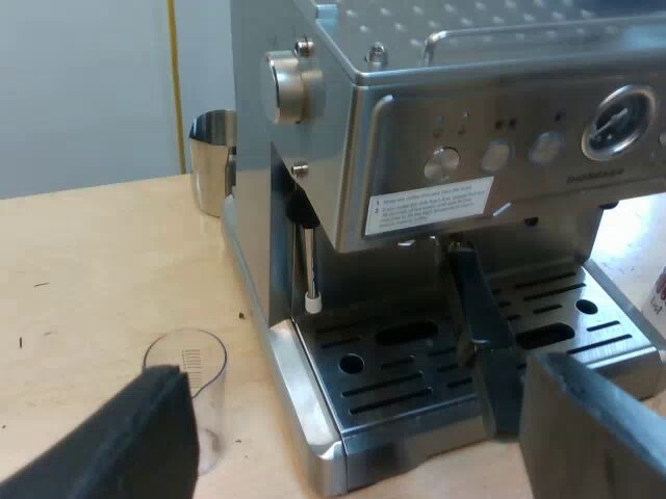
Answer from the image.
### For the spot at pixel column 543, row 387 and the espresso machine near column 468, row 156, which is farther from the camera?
The espresso machine near column 468, row 156

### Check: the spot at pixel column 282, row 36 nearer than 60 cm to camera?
Yes

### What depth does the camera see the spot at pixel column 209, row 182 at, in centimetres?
64.3 cm

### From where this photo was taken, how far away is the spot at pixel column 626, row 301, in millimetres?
562 mm

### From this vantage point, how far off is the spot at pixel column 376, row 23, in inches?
11.4 in

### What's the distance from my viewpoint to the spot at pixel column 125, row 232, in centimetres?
64.1 cm

